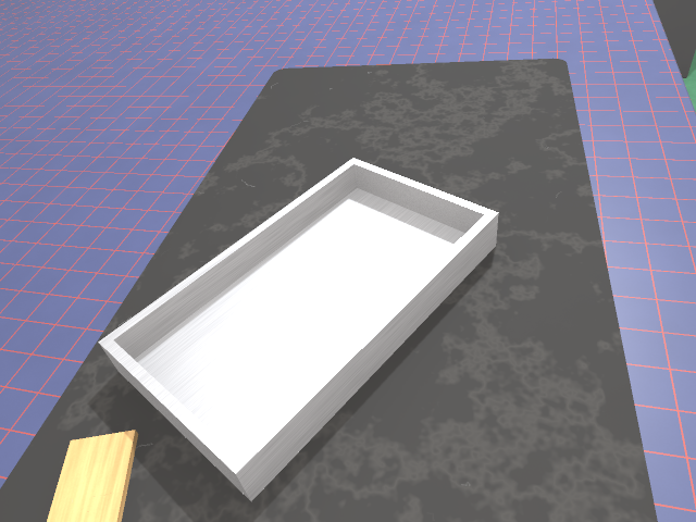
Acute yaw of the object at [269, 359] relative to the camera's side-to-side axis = 48°
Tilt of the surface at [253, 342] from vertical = 90°
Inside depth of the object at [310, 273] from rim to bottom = 2 centimetres
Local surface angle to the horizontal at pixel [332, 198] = 89°
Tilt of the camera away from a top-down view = 48°
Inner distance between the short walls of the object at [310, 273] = 19 centimetres
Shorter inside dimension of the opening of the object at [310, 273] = 11 centimetres
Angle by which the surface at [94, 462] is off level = 0°
